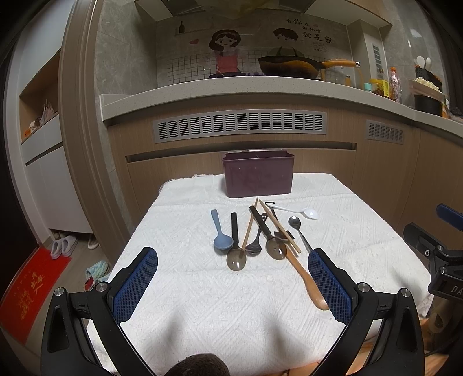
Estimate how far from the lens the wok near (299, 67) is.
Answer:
I'd estimate 57.5 centimetres.
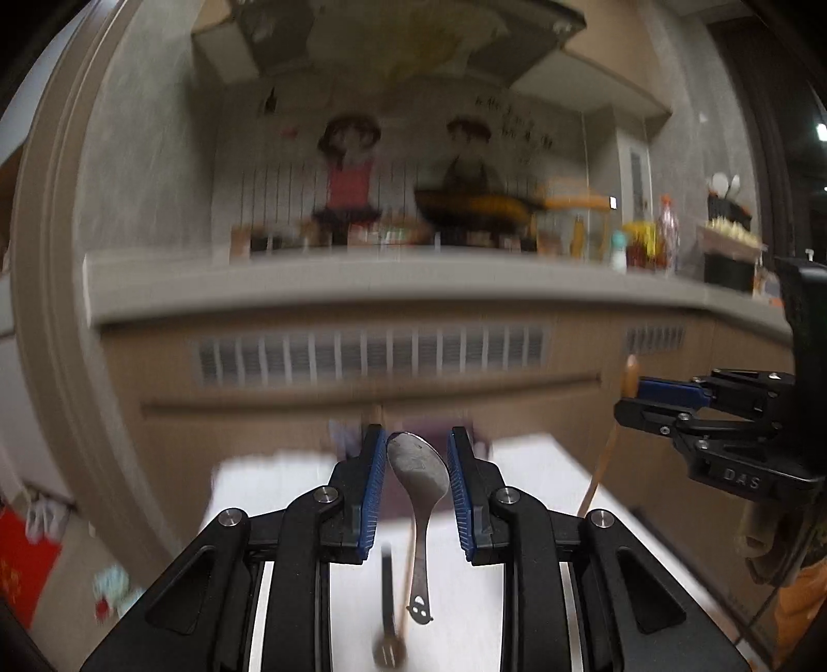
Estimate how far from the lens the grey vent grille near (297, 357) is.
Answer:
I'd estimate 43.8 centimetres.
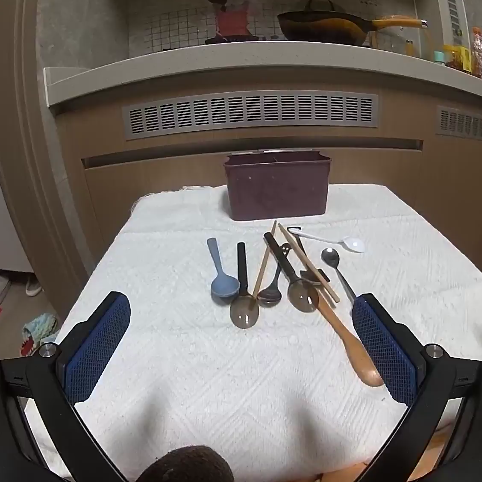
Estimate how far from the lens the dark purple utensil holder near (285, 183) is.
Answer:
I'd estimate 44.5 centimetres.
